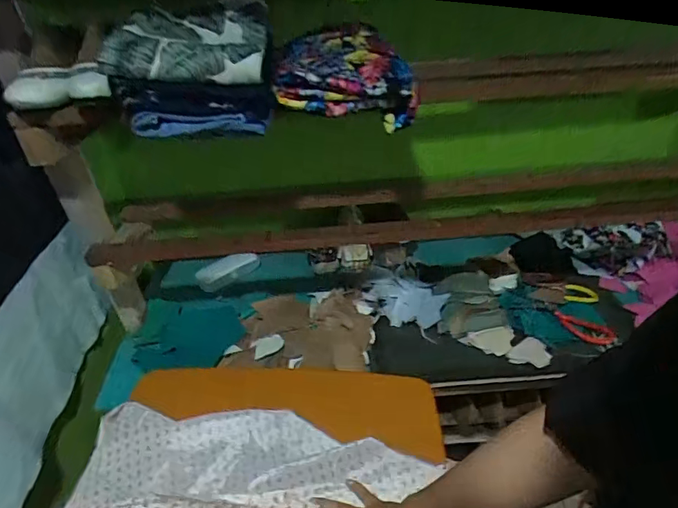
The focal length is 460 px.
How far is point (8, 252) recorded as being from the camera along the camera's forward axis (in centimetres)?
71.9

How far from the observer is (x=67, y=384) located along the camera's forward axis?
0.846 m

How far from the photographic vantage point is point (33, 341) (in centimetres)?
74.8

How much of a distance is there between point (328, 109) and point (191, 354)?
0.562m

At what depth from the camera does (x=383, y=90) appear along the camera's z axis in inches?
23.36

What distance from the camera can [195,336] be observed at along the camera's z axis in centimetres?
94.2

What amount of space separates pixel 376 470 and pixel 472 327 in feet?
1.289

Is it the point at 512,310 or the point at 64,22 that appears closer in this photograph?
the point at 64,22

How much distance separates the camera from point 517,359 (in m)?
0.860

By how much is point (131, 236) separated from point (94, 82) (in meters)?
0.400

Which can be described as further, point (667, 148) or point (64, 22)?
point (667, 148)

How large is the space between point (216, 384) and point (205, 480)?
167mm

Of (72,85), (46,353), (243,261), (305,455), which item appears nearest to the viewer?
(72,85)

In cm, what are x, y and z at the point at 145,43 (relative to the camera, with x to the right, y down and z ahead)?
(-22.1, -24.0, 52.5)

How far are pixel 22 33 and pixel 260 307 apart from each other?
0.625 m

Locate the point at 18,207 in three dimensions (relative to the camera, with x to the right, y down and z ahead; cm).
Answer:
(-51.4, -7.5, 73.6)

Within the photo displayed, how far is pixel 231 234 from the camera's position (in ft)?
3.550

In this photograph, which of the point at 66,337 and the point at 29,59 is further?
the point at 66,337

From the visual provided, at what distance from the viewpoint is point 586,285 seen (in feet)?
3.239

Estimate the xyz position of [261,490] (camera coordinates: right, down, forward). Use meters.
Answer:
(-0.096, 0.295, 0.573)

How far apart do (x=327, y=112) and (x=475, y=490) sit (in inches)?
19.07

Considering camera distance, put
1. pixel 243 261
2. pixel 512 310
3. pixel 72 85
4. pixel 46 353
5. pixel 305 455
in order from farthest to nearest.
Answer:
pixel 243 261 → pixel 512 310 → pixel 46 353 → pixel 305 455 → pixel 72 85

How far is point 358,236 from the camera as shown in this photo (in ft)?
2.630
